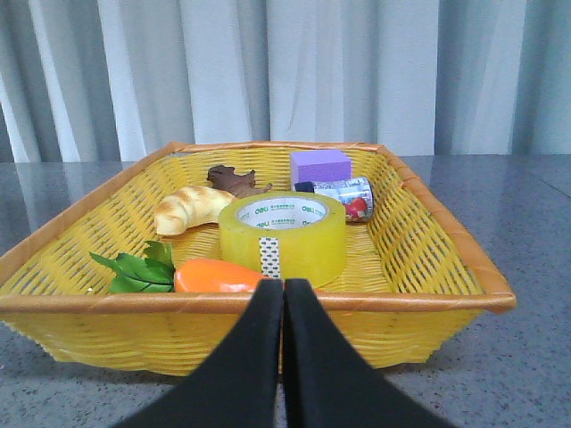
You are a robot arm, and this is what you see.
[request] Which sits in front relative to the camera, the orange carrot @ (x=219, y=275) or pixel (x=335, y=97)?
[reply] orange carrot @ (x=219, y=275)
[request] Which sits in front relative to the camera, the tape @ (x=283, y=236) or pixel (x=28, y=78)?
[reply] tape @ (x=283, y=236)
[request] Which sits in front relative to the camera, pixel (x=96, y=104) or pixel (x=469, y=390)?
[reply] pixel (x=469, y=390)
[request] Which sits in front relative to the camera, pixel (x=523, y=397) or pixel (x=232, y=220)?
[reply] pixel (x=523, y=397)
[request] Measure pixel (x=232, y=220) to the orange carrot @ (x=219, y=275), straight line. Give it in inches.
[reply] 2.8
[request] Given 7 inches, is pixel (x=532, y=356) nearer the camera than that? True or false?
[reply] False.
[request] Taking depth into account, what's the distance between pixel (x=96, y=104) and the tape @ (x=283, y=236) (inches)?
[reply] 22.9
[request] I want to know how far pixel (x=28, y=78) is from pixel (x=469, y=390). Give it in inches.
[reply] 31.1
